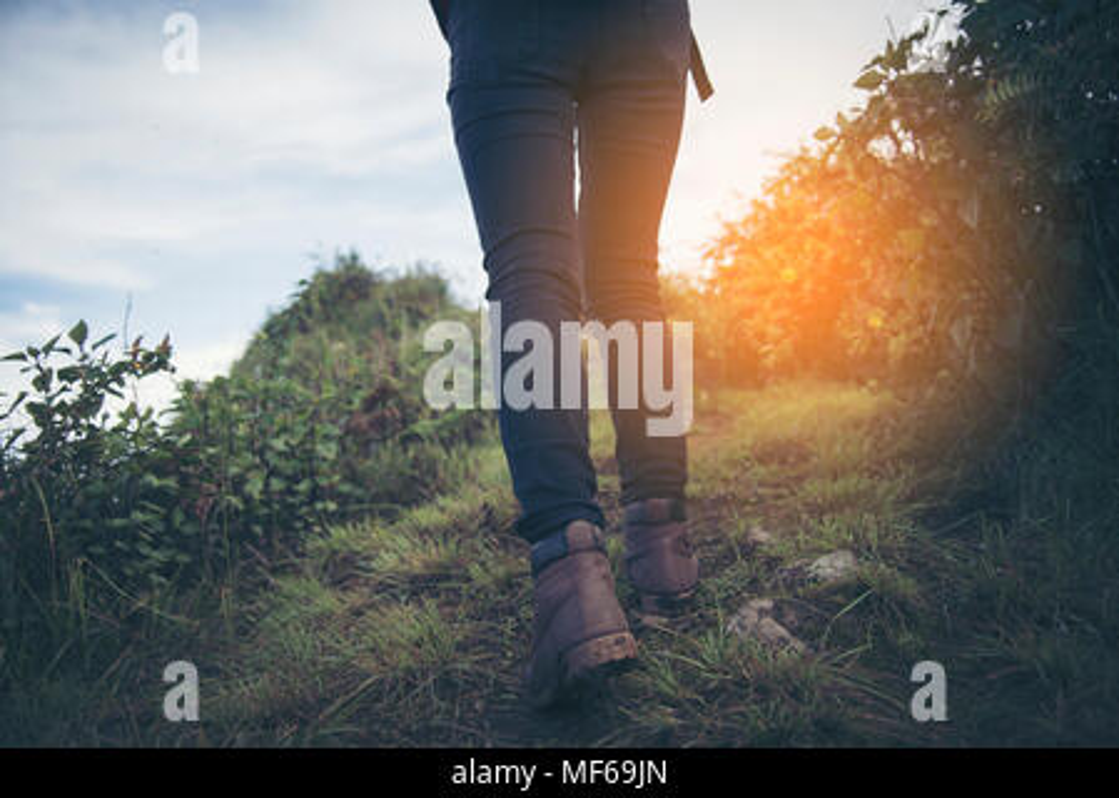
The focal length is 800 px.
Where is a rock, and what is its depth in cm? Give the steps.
Position in the image: (763, 627)
Opposite edges: (738, 612), (806, 649)
Size in the image = √((806 − 738)² + (649 − 612)²) = 77 px
Real size ≈ 9.1 cm
Distance = focal length × real size ÷ size in the image = 800 × 9.1 ÷ 77 = 94.5 cm
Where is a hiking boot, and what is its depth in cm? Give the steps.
Position in the image: (574, 619)
Opposite edges: (571, 699), (579, 522)
Size in the image = √((579 − 571)² + (699 − 522)²) = 177 px
Real size ≈ 17.9 cm
Distance = focal length × real size ÷ size in the image = 800 × 17.9 ÷ 177 = 80.9 cm
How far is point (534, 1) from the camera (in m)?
0.84
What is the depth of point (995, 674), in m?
0.81
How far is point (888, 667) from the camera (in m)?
0.86
